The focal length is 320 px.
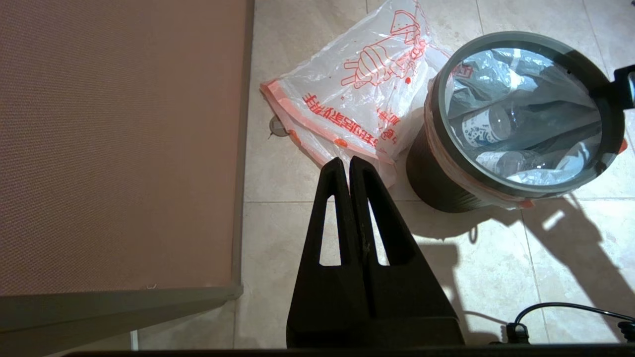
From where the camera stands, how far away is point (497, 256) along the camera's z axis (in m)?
0.67

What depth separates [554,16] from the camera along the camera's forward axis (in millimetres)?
888

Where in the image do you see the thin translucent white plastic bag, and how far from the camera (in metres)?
(347,89), 0.737 metres

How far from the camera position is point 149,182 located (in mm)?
312

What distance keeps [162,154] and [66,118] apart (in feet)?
0.40

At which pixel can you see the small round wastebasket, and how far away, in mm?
[436,184], 586 mm

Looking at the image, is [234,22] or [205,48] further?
[234,22]

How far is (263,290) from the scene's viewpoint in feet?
2.06

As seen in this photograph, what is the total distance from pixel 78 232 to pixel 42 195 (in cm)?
3.8

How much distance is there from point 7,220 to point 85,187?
0.175 feet

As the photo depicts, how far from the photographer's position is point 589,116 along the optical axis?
469mm

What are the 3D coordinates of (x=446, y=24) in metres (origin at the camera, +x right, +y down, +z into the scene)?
(0.347, -0.434, 0.882)

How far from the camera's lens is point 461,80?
50.8cm

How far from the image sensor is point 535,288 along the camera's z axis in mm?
654

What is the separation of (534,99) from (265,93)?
1.733ft

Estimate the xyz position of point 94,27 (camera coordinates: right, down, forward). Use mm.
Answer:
(-174, -120, 247)

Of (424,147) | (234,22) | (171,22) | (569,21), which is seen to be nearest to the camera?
(171,22)

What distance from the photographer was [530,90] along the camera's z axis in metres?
0.51

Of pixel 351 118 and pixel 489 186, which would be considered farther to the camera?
pixel 351 118
